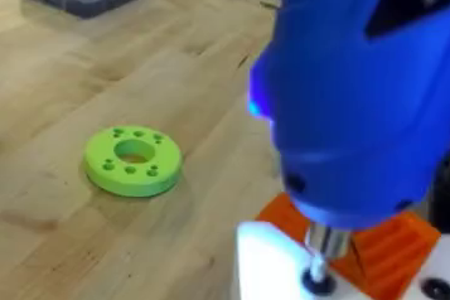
**Question:** Find the true width of the green disc.
**Answer:** 0.087 metres

**Question:** Work out how far the green disc is from the camera's viewpoint.
**Answer:** 0.436 metres

